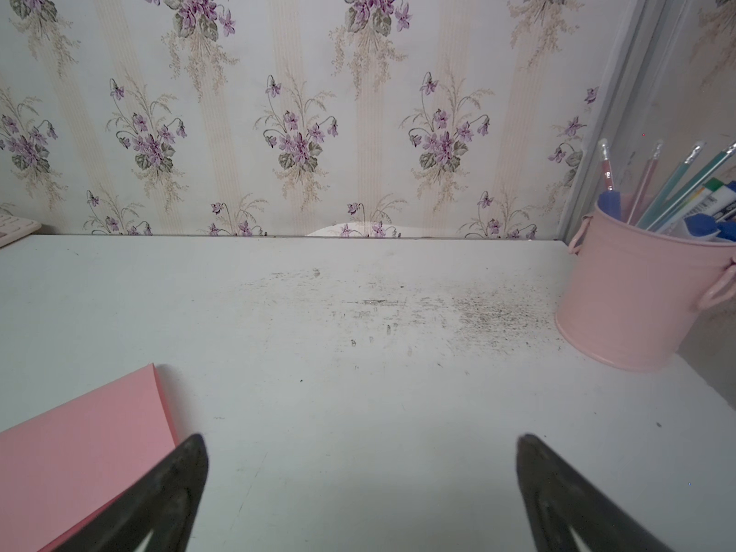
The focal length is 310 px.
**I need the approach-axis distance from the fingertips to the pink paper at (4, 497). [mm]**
52 millimeters

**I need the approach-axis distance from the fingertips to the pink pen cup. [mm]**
160 millimeters

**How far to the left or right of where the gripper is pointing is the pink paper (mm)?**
222 millimeters left

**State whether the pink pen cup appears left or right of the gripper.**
Right

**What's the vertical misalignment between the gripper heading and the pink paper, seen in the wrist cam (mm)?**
117 millimeters down

